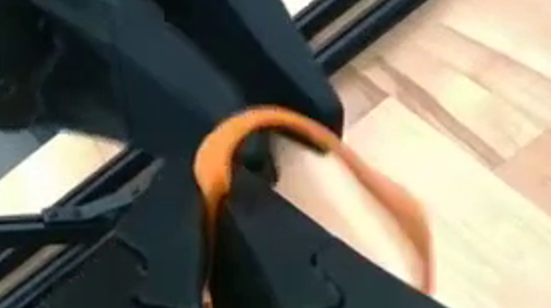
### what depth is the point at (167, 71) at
Depth: 12.8 centimetres.

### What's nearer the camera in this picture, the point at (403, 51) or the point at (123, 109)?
That would be the point at (123, 109).

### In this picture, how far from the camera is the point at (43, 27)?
Approximately 14.2 centimetres.

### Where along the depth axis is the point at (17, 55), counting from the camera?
I'd say 14.4 centimetres.

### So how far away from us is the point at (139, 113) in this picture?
Around 13.2 centimetres.

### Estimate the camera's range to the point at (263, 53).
The point at (263, 53) sits about 13.5 centimetres away.

